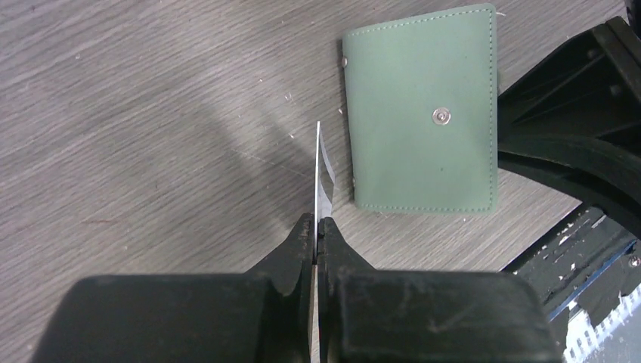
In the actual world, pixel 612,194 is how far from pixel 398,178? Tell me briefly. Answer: Estimated: 9.2 cm.
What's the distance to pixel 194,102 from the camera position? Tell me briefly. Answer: It's roughly 17.4 cm from the lens.
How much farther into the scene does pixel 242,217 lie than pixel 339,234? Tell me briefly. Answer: Roughly 7.3 cm.
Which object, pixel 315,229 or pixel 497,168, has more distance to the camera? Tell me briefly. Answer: It would be pixel 497,168.
